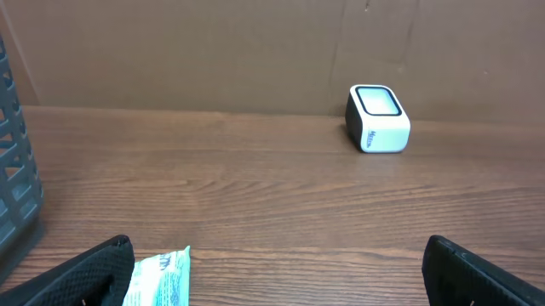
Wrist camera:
Now determine: the spot at pixel (518, 281) or the spot at pixel (71, 19), which is farther from the camera? Answer in a sentence. It would be the spot at pixel (71, 19).
closer to camera: the spot at pixel (499, 150) or the spot at pixel (212, 187)? Answer in a sentence. The spot at pixel (212, 187) is closer.
Quick one: depth of the spot at pixel (456, 56)? Tell me briefly. Around 572 millimeters.
What's the spatial distance between the spot at pixel (456, 56) and the spot at pixel (499, 150)? Tell me briefly. Just about 210 millimeters.
The spot at pixel (19, 127) closer than the spot at pixel (29, 82)? Return a boolean. true
The spot at pixel (29, 82) to the spot at pixel (518, 281), how far? Tell me briefly. Approximately 790 millimeters.
I need the actual distance from the spot at pixel (212, 187) to the spot at pixel (19, 127), not the on-screen one. Answer in a sentence. It comes to 213 millimeters.
